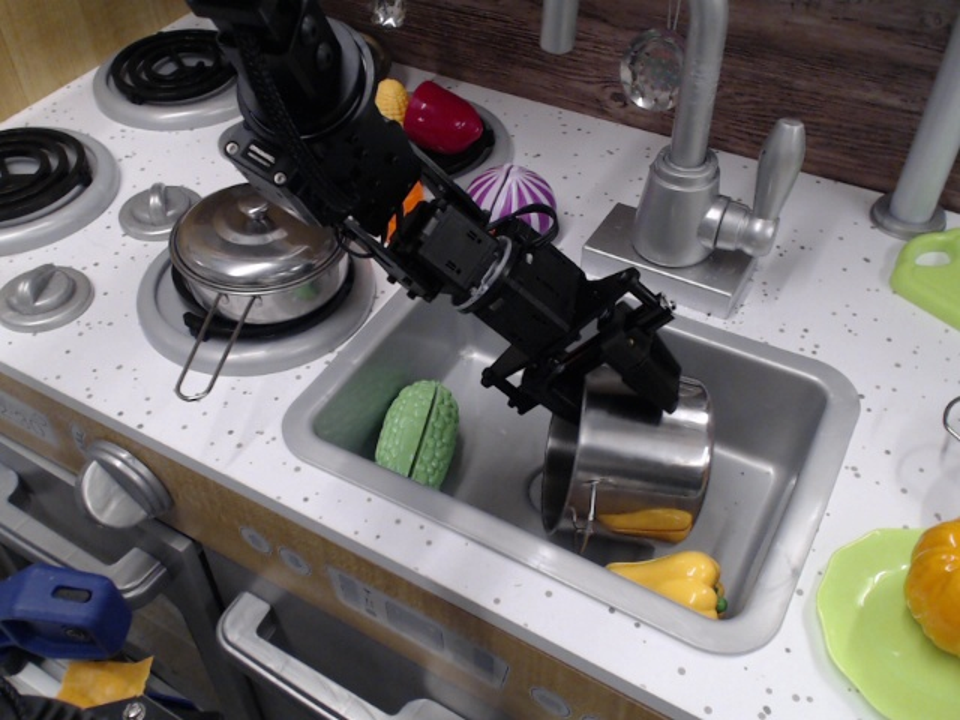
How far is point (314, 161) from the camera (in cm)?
31.5
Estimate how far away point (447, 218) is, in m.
0.388
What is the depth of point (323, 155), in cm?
31.2
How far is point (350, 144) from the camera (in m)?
0.322
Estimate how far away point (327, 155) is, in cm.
31.4
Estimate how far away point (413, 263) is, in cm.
40.2
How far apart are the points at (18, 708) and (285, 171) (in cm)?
18.1
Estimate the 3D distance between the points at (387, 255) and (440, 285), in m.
0.032
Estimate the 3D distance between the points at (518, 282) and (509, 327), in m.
0.025
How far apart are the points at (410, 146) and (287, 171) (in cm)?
6.8
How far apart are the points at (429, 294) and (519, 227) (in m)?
0.056
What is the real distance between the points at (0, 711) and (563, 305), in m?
0.265
